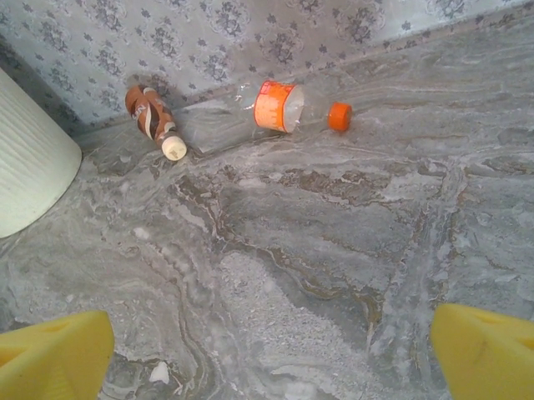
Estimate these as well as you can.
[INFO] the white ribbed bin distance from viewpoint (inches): 19.9
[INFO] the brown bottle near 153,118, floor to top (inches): 2.5
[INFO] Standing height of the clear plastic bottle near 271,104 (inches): 2.3
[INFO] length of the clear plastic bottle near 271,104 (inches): 5.9
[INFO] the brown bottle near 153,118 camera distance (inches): 19.0
